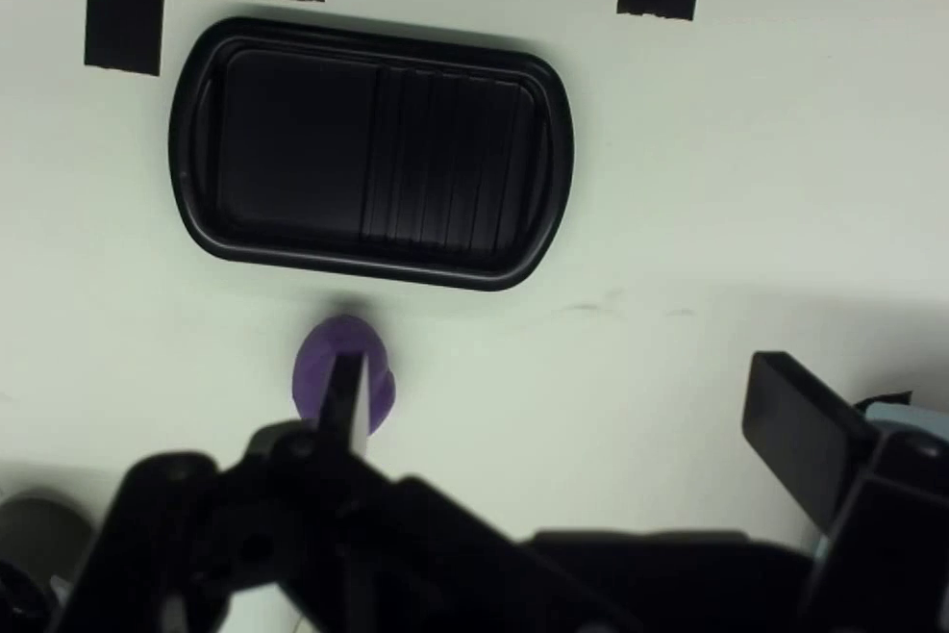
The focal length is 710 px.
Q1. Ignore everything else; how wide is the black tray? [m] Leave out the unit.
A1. 0.155

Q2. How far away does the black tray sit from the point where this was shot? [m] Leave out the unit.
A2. 0.479

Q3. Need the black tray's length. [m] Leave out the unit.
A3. 0.265

